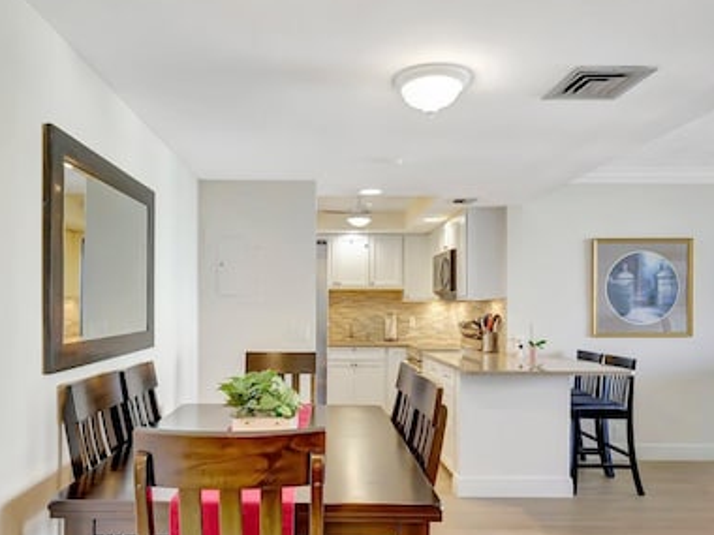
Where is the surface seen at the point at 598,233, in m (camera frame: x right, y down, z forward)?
(2.05, -0.27, 5.76)

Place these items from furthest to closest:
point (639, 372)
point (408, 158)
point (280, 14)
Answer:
point (639, 372) > point (408, 158) > point (280, 14)

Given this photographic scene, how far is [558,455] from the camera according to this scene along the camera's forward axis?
4.44 meters

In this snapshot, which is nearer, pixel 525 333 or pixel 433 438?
pixel 433 438

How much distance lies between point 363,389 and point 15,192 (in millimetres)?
5551

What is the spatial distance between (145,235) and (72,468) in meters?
1.38

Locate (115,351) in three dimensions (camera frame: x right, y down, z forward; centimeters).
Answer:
(-98, 34, 255)

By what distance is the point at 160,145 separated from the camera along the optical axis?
3436 mm

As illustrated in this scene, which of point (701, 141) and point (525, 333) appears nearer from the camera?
point (701, 141)

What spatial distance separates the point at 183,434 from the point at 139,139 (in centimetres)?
207

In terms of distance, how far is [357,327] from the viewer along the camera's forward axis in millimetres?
7714

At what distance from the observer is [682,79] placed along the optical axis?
8.68ft

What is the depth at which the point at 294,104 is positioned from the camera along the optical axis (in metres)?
2.84

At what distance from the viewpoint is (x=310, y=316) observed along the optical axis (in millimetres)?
4557

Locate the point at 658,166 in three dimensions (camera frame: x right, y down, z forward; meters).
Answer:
(2.44, -0.81, 5.55)

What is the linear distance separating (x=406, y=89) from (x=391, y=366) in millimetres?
4891

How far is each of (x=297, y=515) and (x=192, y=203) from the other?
3106 millimetres

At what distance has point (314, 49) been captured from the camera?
2.25m

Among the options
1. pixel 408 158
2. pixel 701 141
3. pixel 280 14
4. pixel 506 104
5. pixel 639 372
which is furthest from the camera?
pixel 639 372

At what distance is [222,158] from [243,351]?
4.52ft

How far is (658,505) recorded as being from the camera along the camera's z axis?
14.0ft

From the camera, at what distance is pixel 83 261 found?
2.22 metres

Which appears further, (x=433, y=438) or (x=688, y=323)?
(x=688, y=323)
